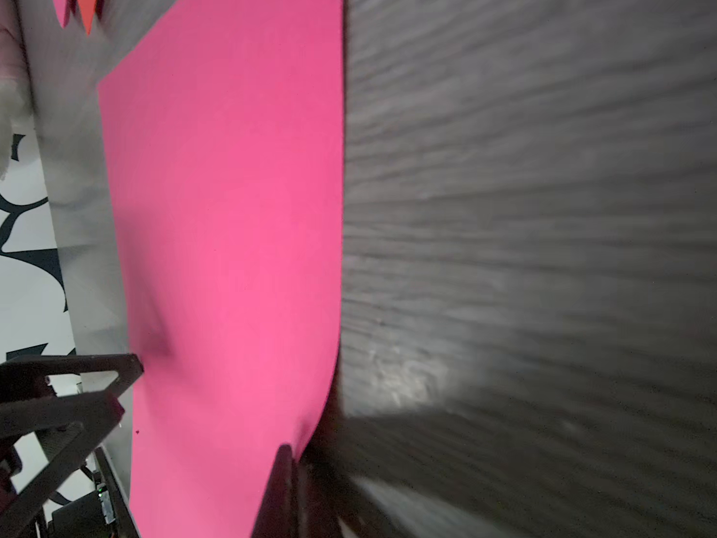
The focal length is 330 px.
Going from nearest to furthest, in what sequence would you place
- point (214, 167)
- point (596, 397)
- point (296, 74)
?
point (596, 397) → point (296, 74) → point (214, 167)

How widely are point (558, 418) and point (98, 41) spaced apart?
9.71 inches

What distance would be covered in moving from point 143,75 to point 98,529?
0.487m

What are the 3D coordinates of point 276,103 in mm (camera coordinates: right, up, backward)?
(-20, 38, -78)

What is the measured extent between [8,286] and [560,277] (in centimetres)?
76.9

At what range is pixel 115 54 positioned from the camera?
146mm

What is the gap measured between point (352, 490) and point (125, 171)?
0.177m

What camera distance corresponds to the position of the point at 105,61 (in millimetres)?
158

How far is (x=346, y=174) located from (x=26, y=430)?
0.552 feet

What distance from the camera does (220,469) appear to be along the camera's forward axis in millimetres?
135

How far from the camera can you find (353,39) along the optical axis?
6.4 centimetres

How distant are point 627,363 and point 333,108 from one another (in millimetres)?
62

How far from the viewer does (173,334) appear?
144 millimetres

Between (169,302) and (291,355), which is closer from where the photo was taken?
(291,355)

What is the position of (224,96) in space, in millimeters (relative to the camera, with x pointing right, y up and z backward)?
(-39, 47, -91)

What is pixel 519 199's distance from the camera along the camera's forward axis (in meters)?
0.053

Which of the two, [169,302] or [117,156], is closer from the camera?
[169,302]

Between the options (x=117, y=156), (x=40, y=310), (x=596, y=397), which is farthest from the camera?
(x=40, y=310)

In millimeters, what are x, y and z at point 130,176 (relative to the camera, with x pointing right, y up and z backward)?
(-120, 46, -154)

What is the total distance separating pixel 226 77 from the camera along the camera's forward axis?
89mm

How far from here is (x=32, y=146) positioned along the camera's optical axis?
47.7 cm

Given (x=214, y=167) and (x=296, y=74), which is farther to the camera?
(x=214, y=167)

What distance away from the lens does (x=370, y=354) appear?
0.250ft
